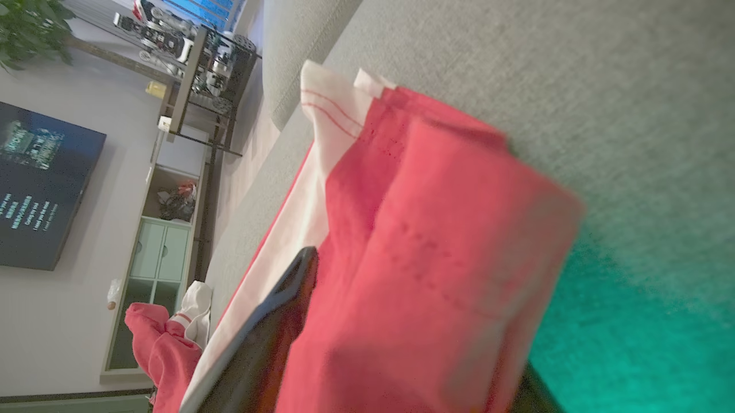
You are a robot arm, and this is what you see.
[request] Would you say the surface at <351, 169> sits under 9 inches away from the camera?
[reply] yes
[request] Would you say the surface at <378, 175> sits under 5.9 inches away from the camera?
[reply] yes
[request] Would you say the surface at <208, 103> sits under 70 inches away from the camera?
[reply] no
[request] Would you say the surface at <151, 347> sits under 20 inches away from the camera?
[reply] yes
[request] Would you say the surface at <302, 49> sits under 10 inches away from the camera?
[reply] no
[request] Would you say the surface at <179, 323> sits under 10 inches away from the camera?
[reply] no
